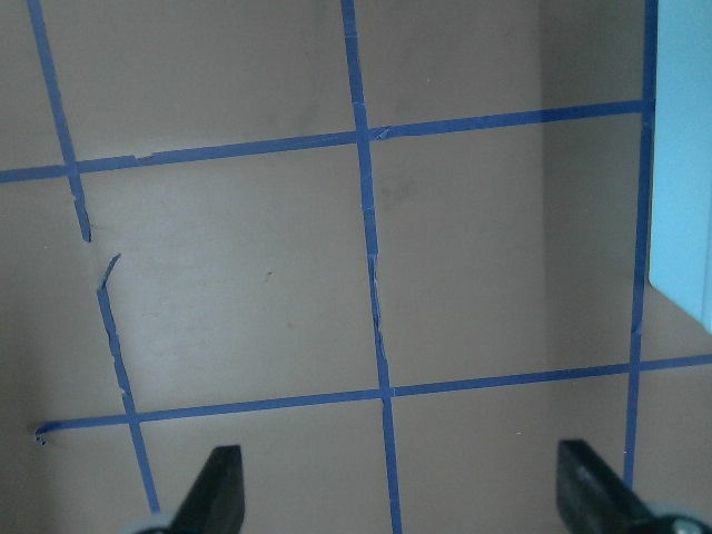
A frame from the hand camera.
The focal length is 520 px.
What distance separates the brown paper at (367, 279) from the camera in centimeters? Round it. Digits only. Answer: 47
